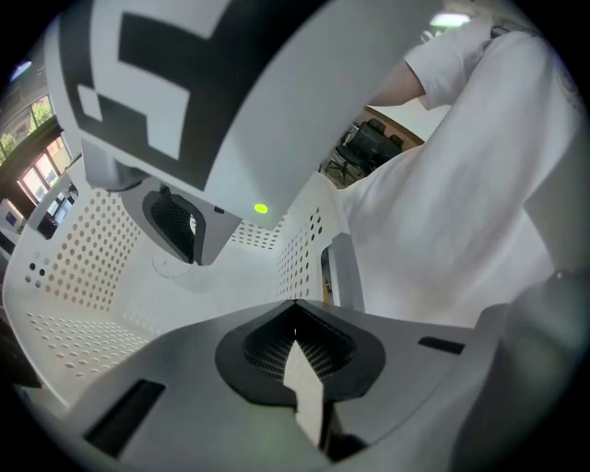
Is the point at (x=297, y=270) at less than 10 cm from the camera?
No.

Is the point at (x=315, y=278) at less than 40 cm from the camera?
Yes.

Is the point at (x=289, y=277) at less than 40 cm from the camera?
Yes.

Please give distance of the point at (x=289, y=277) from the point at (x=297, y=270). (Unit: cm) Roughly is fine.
roughly 4 cm

